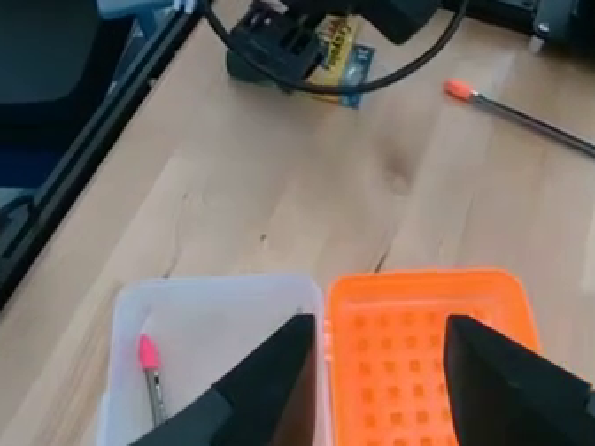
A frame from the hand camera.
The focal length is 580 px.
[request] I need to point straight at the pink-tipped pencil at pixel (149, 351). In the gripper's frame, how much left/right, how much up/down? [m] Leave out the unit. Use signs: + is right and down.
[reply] (-0.123, 0.137)
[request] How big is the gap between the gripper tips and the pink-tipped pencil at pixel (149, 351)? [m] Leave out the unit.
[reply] 0.302
